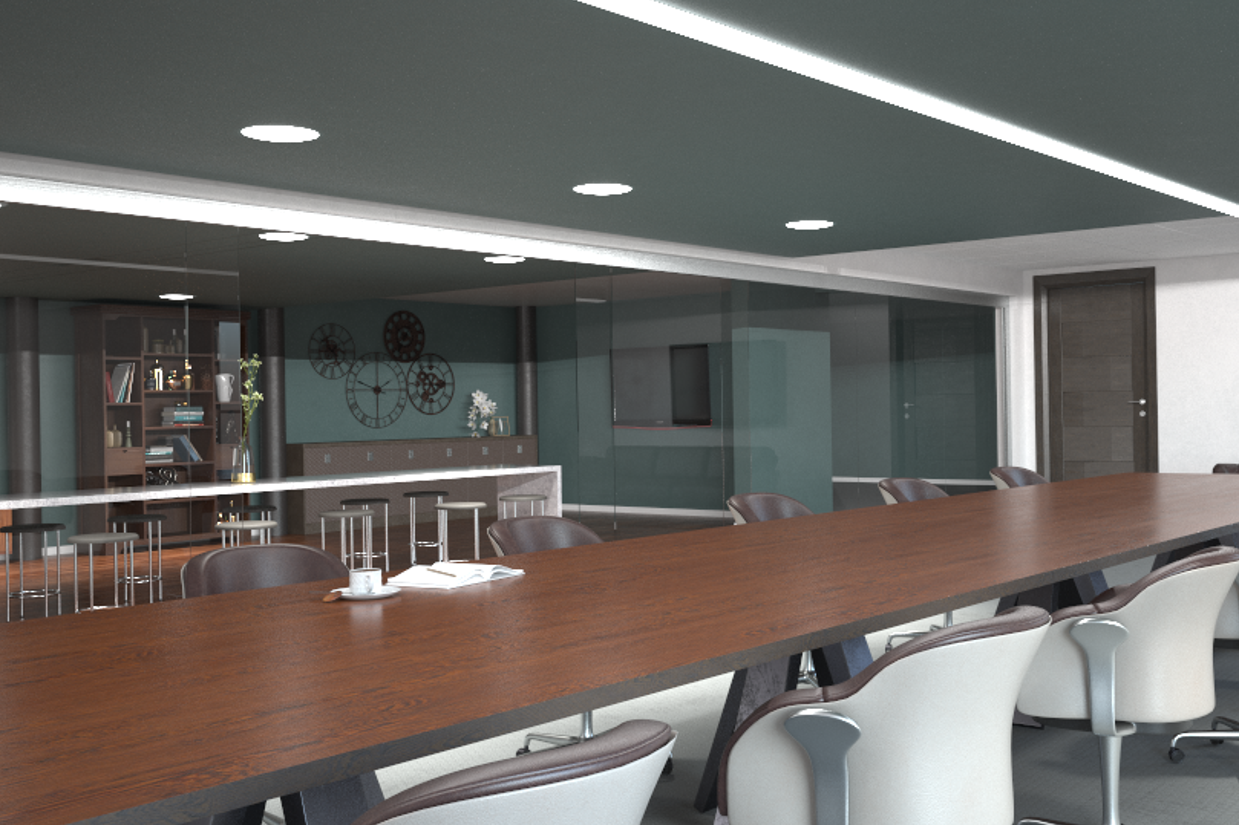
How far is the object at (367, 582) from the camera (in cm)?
287.5
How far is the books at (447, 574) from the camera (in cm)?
313.8
